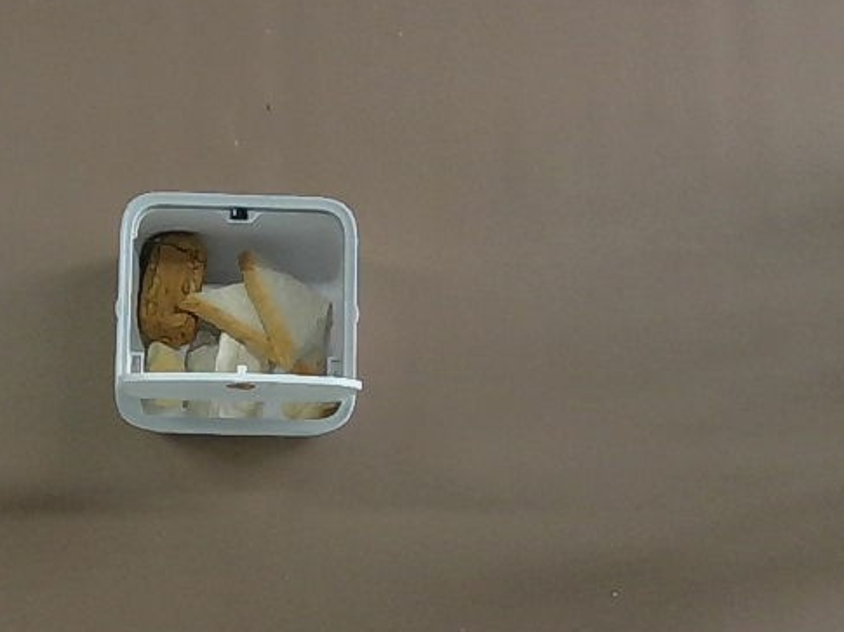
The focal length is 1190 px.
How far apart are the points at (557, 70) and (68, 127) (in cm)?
37.6
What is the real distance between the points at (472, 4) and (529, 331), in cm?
25.8
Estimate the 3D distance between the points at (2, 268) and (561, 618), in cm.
48.1
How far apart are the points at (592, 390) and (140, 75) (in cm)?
41.4
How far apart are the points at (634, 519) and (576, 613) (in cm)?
8.0
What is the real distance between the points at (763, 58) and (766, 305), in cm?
19.2
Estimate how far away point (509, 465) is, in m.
0.871
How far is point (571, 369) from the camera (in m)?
0.884
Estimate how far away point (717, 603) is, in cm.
85.7
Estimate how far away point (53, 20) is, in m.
0.915
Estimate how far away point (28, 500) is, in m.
0.860
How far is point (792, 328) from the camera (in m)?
0.887
